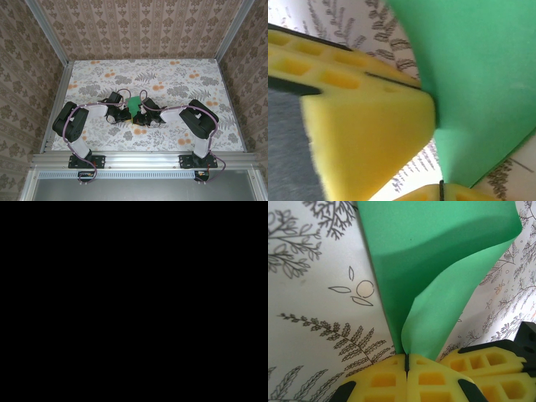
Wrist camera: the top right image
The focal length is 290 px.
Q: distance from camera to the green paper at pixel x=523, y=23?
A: Estimated at 5.8 cm.
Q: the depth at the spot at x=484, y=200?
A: Its depth is about 7.5 cm.
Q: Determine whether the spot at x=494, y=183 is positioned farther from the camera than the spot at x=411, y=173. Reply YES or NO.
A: NO.
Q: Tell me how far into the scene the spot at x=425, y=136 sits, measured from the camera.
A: That's 8.6 cm.
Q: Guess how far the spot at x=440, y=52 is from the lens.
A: Approximately 8.1 cm.
